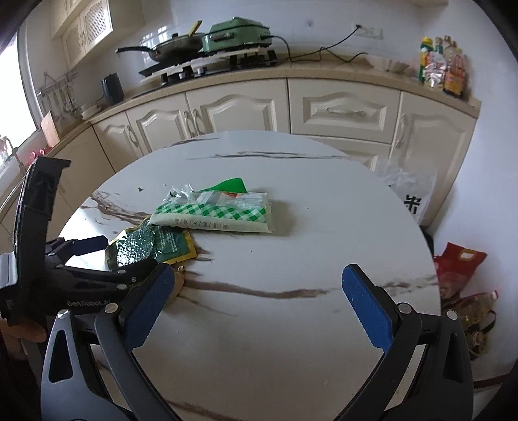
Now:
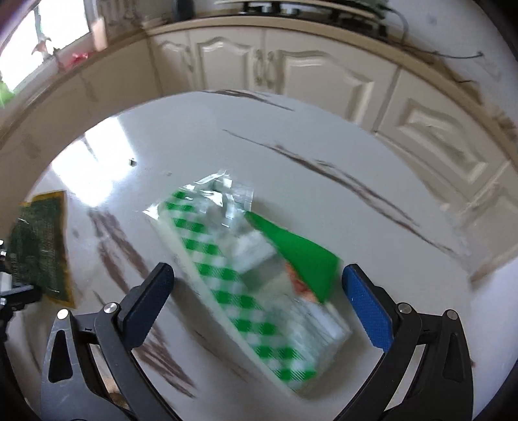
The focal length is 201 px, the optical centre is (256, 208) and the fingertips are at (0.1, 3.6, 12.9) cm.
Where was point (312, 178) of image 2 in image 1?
[238, 160]
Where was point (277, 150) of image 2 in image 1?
[216, 156]
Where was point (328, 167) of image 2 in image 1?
[244, 152]
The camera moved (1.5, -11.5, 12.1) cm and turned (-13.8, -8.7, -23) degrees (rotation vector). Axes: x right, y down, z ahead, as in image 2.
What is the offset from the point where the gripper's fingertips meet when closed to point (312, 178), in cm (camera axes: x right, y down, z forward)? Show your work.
In image 1: (238, 160)
Lens distortion: small
Without the rotation = (238, 160) rotated by (13.8, 8.7, 23) degrees = (300, 108)
Parallax in y = 108 - 178 = -70 px
Pixels from centre = 108 - 208 = -100 px
Depth = (focal length * move down - pixels from centre * move ahead) / parallax = (201 * (-11.5) - (-100) * 12.1) / (-70) = (-2311.5 - (-1210)) / (-70) = -1101.5 / (-70) = 15.7 cm
Right of the camera = (x - centre x) * depth / focal length = (312 - 256) * 15.7 / 201 = 4.4 cm
Down from the camera = (y - centre y) * depth / focal length = (178 - 208) * 15.7 / 201 = -2.3 cm
Offset = (right, down, depth) - fingertips = (4.4, -2.3, 15.7) - (0.1, 3.6, 12.9) = (4.3, -5.9, 2.8) cm
Between the fingers? no
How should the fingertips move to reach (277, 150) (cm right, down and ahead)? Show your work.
In image 1: (216, 156)
Lens distortion: small
Without the rotation = (216, 156) rotated by (13.8, 8.7, 23) degrees = (280, 95)
Parallax in y = 95 - 150 = -55 px
Pixels from centre = 95 - 208 = -113 px
Depth = (focal length * move down - pixels from centre * move ahead) / parallax = (201 * (-11.5) - (-113) * 12.1) / (-55) = (-2311.5 - (-1367.3)) / (-55) = -944.2 / (-55) = 17.2 cm
Right of the camera: about 1.8 cm
Down from the camera: about -5.1 cm
Offset = (right, down, depth) - fingertips = (1.8, -5.1, 17.2) - (0.1, 3.6, 12.9) = (1.7, -8.7, 4.3) cm
Between the fingers? no
